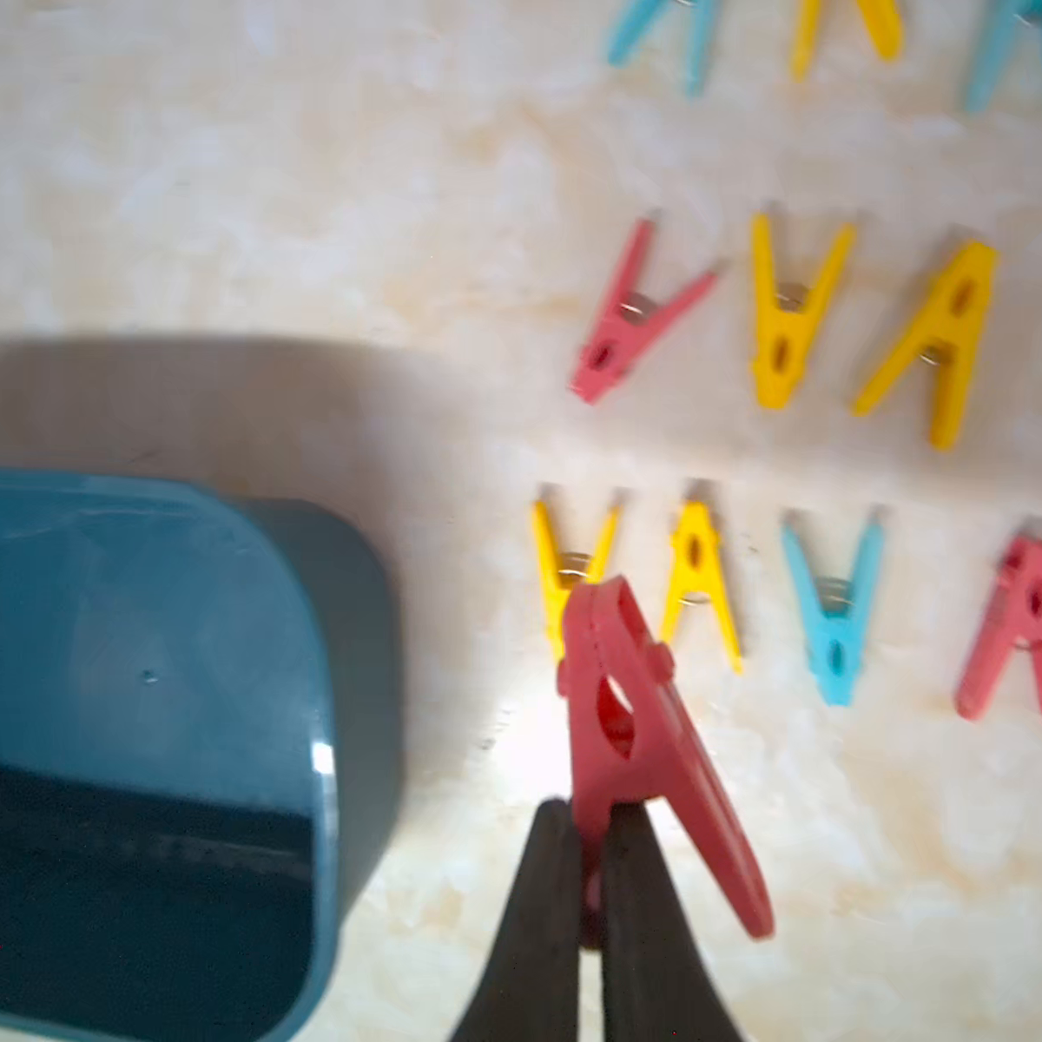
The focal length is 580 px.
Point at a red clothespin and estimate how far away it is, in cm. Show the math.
Location: (640, 754)
Endpoints: (571, 802), (703, 748)
Span in the image = sqrt((703 - 571)^2 + (802 - 748)^2) = 143 px
Actual span: about 2.0 cm
Depth = focal length * actual span / span in the image = 580 * 2.0 / 143 = 8.1 cm
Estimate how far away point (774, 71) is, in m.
0.186
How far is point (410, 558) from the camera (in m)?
0.221
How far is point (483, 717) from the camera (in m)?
0.222
